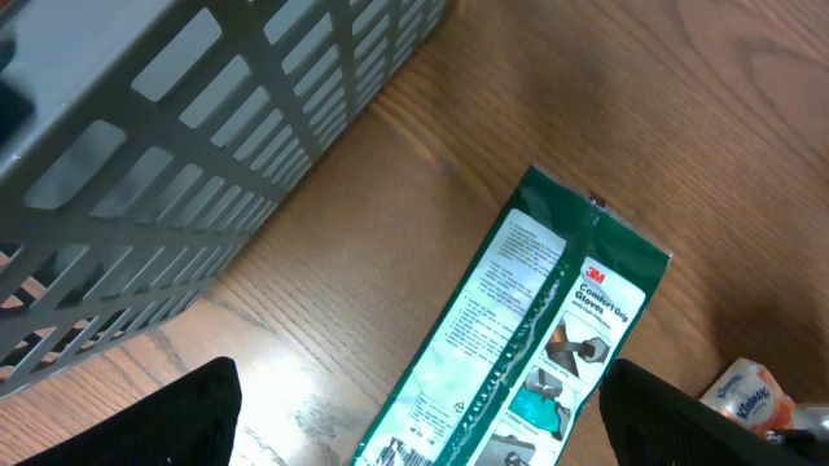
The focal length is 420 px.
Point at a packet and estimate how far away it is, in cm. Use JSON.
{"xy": [551, 297], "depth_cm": 32.7}
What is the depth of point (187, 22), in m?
0.10
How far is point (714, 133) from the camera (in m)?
0.36
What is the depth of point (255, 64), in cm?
13.3
